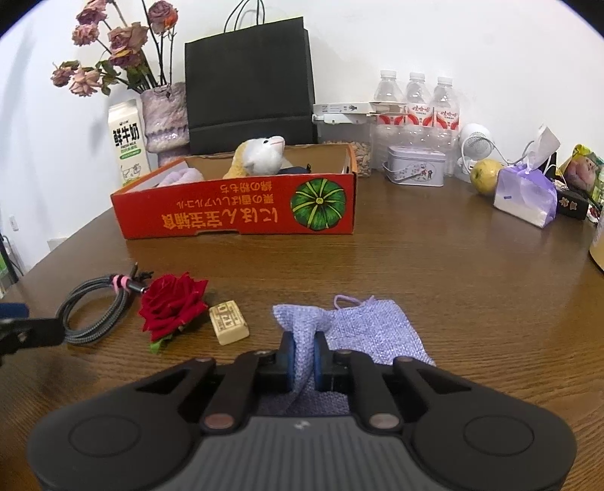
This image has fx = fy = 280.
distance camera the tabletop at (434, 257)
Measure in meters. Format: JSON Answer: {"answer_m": 0.260}
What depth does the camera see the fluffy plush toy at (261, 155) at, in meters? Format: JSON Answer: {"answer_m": 0.325}
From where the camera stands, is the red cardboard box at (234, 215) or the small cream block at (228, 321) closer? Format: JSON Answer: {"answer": "small cream block"}
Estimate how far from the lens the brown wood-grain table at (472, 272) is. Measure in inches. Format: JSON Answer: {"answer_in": 9.3}
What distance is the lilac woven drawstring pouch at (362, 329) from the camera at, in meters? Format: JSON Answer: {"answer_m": 0.163}
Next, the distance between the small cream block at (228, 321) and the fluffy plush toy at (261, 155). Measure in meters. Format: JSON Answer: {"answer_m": 0.227}
